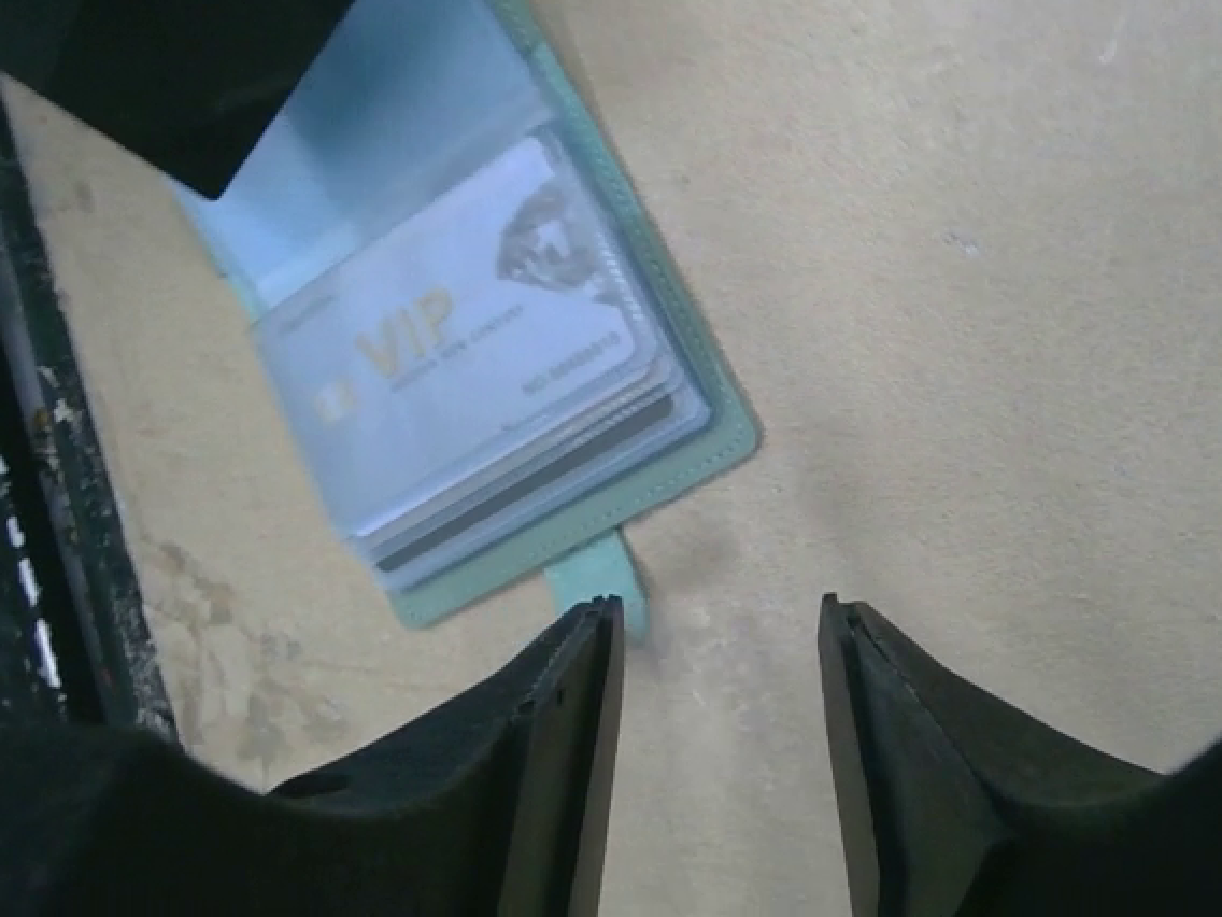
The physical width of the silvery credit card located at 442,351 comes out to 5.7 centimetres.
